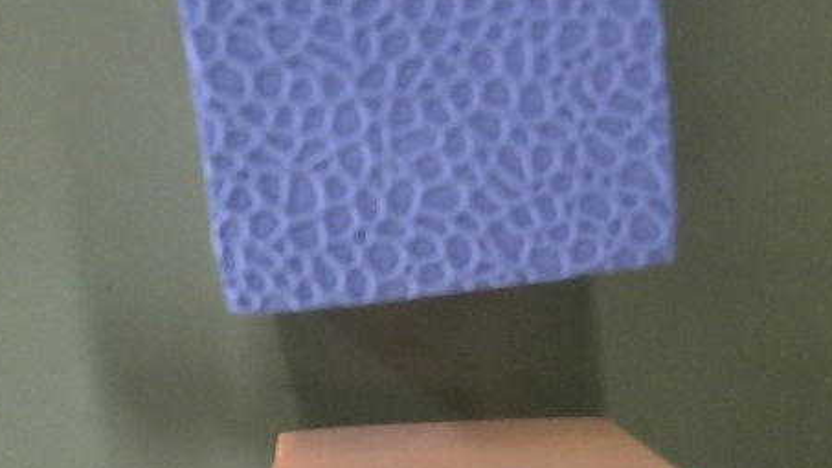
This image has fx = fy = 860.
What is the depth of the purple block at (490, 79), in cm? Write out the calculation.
Actual size: about 5.7 cm
Edge pixels: (195, 103), (666, 66)
Size in pixels = sqrt((666 - 195)^2 + (103 - 66)^2) = 472 px
Depth = focal length * actual size / size in pixels = 860 * 5.7 / 472 = 10.4 cm
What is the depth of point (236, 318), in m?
0.172
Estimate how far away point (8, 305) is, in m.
0.169
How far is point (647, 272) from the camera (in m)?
0.176
